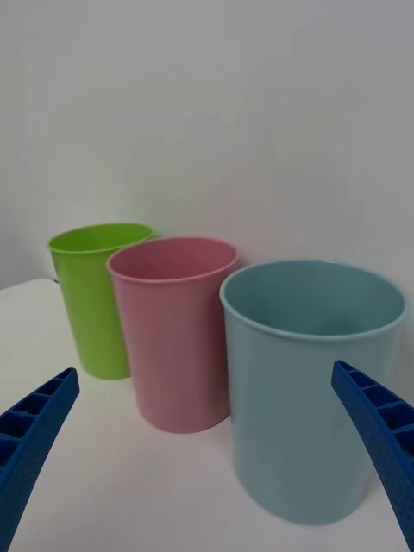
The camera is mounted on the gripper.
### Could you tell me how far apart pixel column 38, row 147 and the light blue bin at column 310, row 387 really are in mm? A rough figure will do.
Roughly 778 millimetres.

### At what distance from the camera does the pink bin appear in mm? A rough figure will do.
I'd say 381 millimetres.

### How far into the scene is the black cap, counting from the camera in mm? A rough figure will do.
I can't answer that: there isn't a black cap in the photo.

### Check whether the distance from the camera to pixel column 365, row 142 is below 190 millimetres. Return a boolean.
False

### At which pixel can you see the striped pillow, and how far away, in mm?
This photo doesn't show any striped pillow.

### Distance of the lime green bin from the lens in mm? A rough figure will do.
Roughly 491 millimetres.

